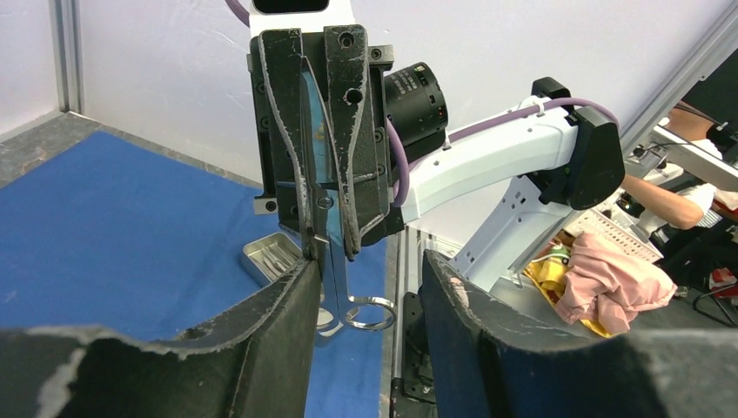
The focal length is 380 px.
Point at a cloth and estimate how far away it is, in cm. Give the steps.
Location: (619, 286)
Edge pixels: (565, 273), (667, 302)
Size in the image = √((667 - 565)² + (302 - 273)²) = 106 px
True size ≈ 24.7 cm
Depth = focal length × true size / size in the image = 380 × 24.7 / 106 = 88.5 cm
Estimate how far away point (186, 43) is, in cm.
67.4
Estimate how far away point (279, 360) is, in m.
0.074
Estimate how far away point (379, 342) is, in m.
0.592
